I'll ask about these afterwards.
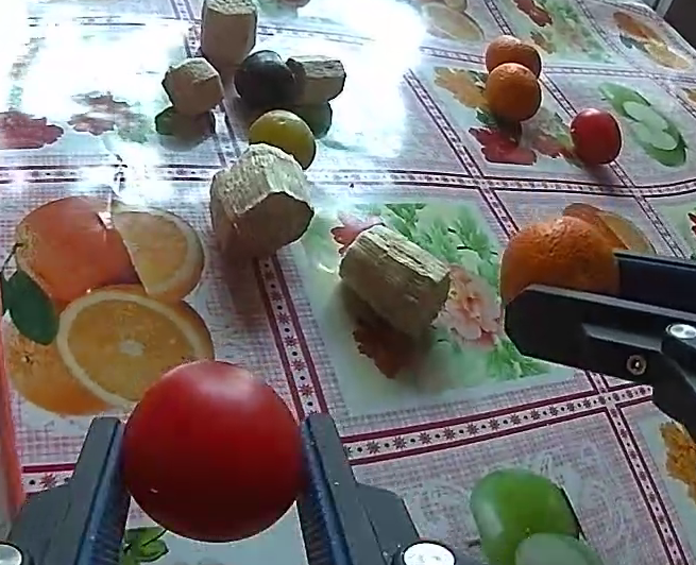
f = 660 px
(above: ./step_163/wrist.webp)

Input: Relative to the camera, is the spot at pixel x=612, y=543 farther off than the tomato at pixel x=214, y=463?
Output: yes
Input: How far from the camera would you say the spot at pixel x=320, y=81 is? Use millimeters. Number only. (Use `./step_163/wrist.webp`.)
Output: 294
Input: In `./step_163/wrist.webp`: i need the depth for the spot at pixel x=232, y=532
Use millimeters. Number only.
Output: 105
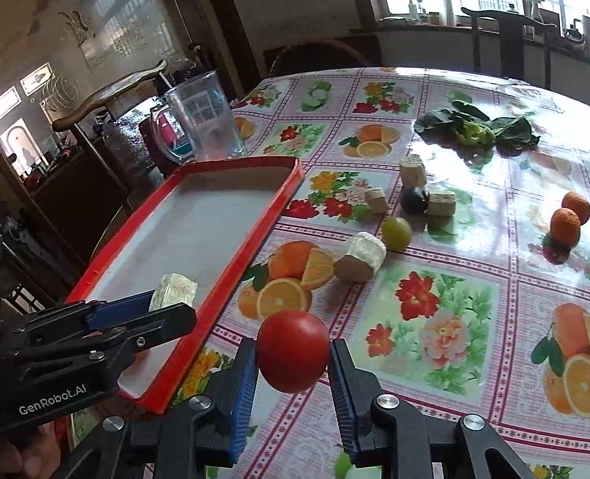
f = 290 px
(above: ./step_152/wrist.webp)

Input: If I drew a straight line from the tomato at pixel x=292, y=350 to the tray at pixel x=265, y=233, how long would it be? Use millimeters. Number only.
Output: 184
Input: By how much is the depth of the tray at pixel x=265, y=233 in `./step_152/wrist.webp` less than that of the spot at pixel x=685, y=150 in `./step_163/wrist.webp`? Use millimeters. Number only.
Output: 133
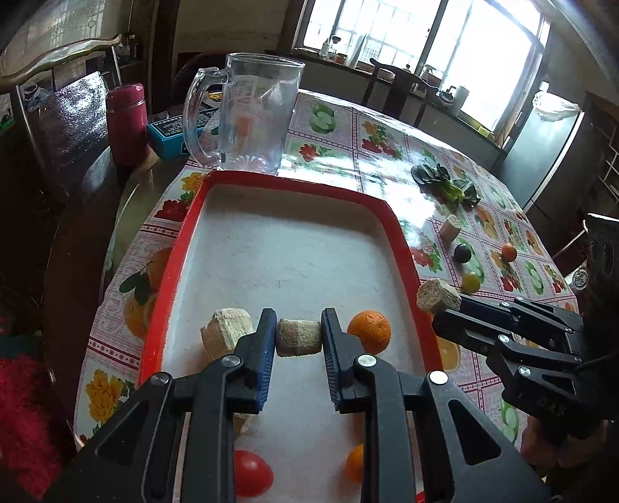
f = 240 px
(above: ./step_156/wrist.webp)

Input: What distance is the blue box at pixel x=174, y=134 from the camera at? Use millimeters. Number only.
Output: 259
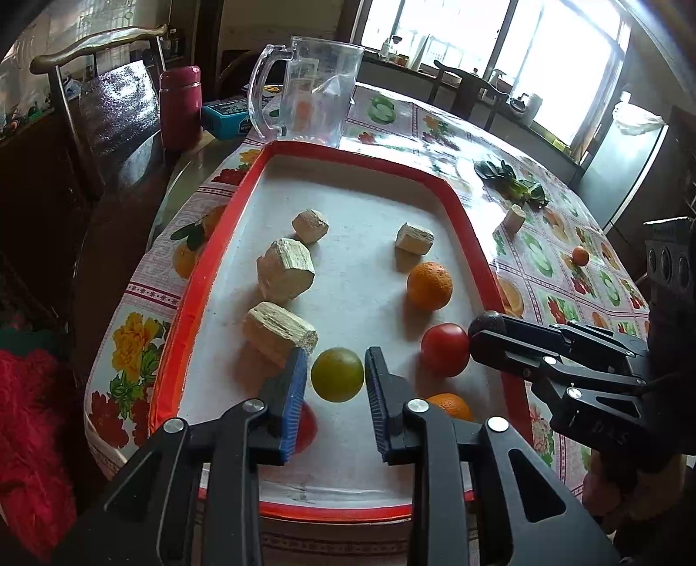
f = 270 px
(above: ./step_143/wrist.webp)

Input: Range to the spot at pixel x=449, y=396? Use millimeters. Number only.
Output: 124
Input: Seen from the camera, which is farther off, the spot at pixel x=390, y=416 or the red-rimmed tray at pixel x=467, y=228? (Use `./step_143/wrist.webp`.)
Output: red-rimmed tray at pixel x=467, y=228
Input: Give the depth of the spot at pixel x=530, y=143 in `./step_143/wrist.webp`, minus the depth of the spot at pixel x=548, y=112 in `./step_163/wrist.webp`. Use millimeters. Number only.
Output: 793
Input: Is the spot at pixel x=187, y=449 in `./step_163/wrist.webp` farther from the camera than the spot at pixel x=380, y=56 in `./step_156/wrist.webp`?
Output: no
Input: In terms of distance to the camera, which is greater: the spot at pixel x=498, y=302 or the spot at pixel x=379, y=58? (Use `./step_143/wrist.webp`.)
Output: spot at pixel x=379, y=58
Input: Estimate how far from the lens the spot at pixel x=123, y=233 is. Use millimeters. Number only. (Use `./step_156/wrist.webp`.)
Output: 195
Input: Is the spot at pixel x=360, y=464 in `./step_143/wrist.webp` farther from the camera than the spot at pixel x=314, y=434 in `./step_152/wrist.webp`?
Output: no
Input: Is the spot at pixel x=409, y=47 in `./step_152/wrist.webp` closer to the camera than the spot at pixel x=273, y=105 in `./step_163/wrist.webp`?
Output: no
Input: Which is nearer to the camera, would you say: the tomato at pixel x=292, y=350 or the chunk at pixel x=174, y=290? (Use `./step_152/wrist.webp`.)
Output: tomato
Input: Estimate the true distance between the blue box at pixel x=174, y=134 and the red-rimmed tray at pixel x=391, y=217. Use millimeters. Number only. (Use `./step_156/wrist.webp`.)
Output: 295
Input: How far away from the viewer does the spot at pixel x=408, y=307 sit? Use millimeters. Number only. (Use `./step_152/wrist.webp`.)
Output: 197
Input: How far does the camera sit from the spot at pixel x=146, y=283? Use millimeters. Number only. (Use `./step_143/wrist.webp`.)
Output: 157
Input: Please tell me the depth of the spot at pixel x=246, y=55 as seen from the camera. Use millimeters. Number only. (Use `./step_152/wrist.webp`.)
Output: 1610
